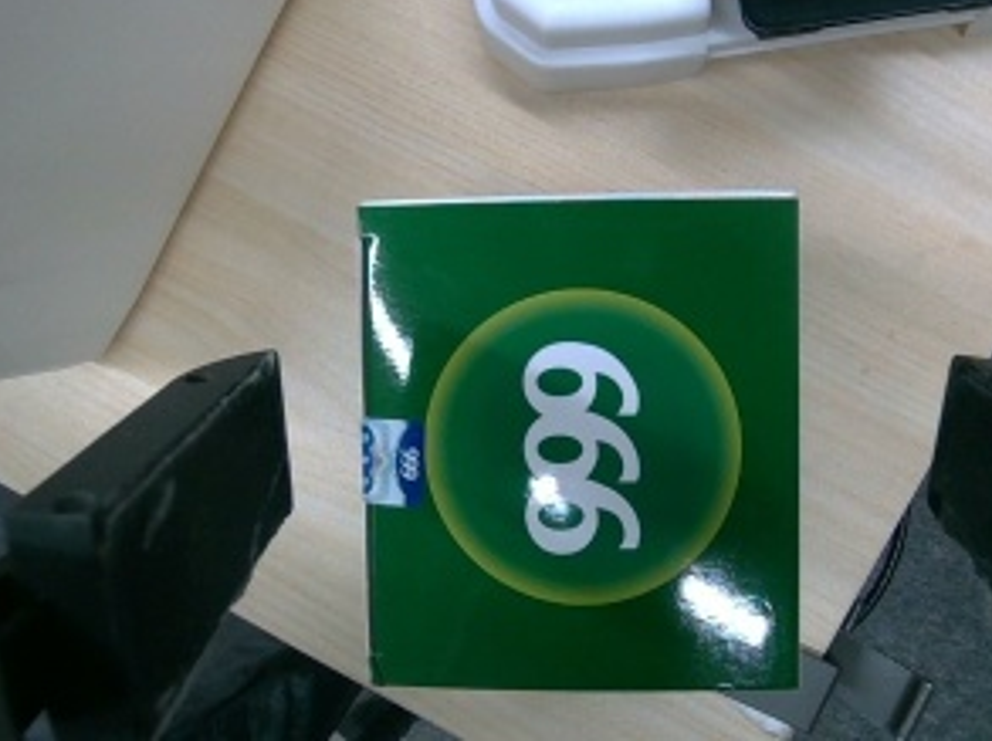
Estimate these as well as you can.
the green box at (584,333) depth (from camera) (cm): 12
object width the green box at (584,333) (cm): 7
